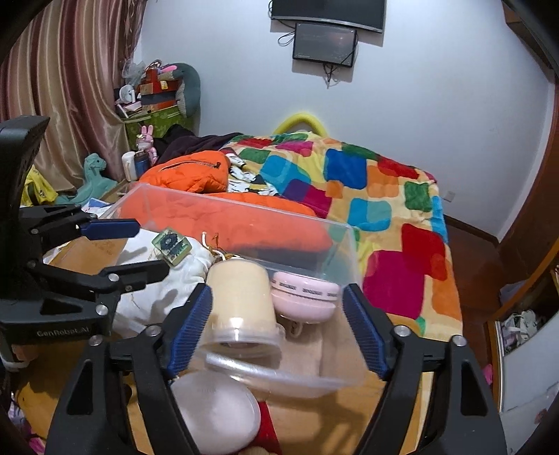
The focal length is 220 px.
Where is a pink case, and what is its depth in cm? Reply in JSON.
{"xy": [304, 298], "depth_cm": 16.1}
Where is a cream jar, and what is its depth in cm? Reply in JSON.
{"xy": [241, 305], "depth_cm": 14.1}
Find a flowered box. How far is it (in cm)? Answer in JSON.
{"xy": [172, 244], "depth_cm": 17.7}
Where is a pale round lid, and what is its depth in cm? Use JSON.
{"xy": [217, 406], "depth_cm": 10.1}
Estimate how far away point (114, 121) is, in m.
1.221
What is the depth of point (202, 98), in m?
1.482
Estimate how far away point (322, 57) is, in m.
1.006
